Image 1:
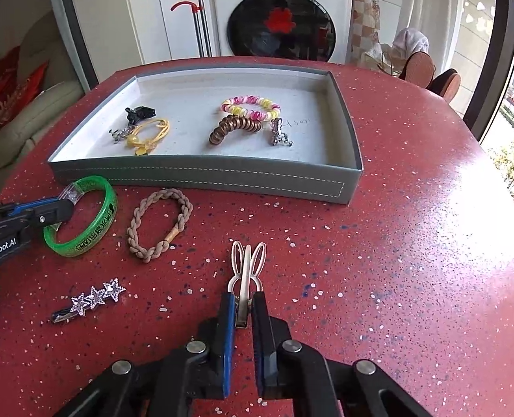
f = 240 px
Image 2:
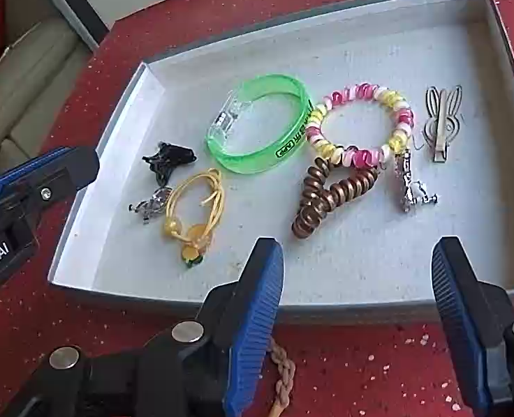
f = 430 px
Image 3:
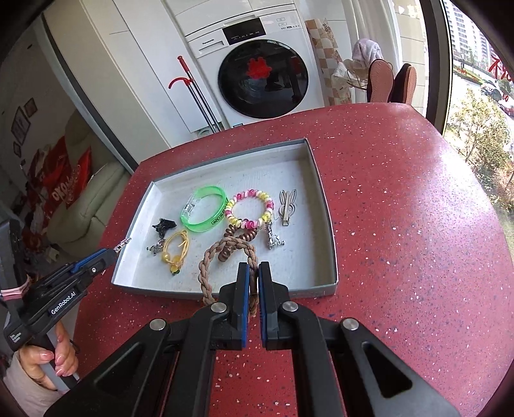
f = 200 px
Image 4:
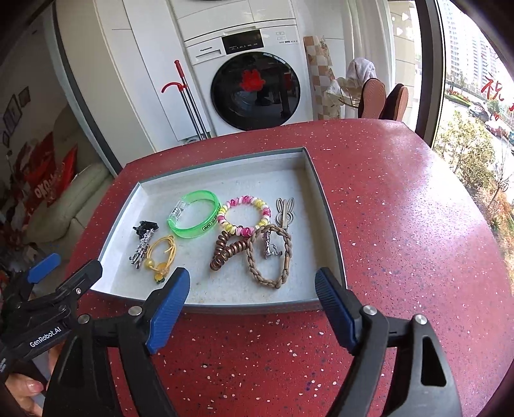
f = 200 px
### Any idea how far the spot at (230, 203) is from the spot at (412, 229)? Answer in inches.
9.2 inches

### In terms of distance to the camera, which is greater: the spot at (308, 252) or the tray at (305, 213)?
The tray at (305, 213)

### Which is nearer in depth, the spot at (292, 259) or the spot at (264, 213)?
The spot at (292, 259)

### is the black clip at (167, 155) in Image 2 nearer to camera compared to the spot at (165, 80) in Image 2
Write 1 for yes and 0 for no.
1

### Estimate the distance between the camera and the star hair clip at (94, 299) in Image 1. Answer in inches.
4.8 inches

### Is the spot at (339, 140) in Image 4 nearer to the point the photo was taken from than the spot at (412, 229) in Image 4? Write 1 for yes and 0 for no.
0

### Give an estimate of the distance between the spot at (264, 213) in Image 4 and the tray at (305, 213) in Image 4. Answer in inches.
1.9 inches

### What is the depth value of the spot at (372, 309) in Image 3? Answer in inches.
5.7 inches

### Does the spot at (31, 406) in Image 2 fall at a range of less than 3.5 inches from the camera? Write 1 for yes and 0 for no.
1

